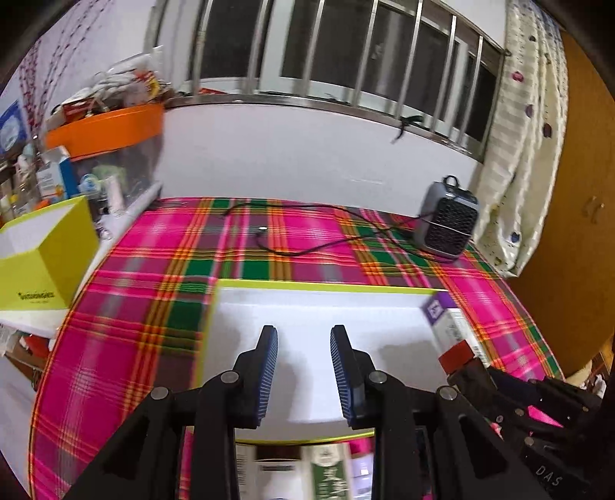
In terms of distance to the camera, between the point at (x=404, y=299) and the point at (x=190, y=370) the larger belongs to the point at (x=404, y=299).
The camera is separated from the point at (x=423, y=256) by 15.3in.
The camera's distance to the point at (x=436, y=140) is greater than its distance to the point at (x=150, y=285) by 13.6in.
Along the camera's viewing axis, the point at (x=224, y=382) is 2.9in out.
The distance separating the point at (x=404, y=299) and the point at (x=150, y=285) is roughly 12.4in.
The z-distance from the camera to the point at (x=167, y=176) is 21.0in.
